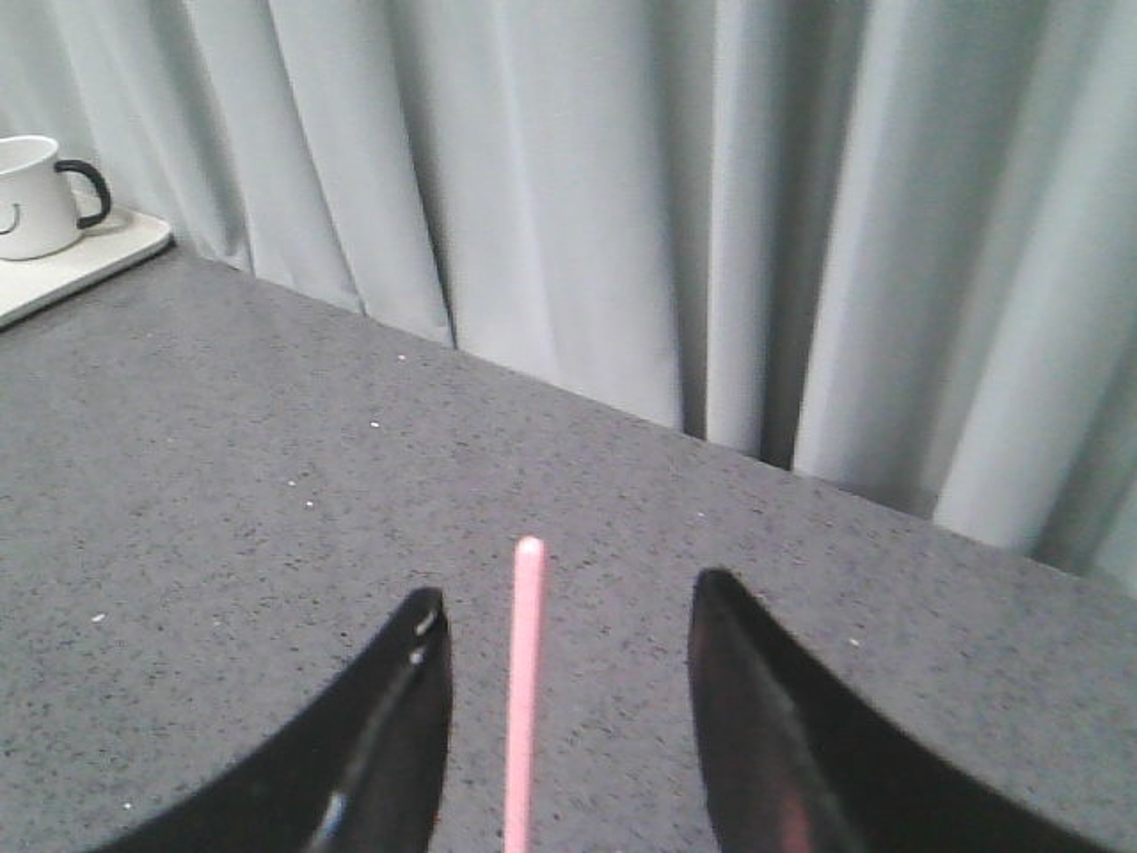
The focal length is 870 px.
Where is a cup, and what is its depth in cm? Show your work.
Pixel: (41, 223)
Endpoints: (55, 141), (55, 251)
Size in pixels = 251 - 141 = 110 px
Physical size ≈ 10.2 cm
Distance = focal length · physical size / size in pixels = 870 · 10.2 / 110 = 80.7 cm
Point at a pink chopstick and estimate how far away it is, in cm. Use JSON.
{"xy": [530, 558], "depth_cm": 22.8}
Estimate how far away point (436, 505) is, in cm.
53.3
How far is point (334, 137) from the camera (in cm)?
58.5
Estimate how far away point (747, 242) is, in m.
0.48
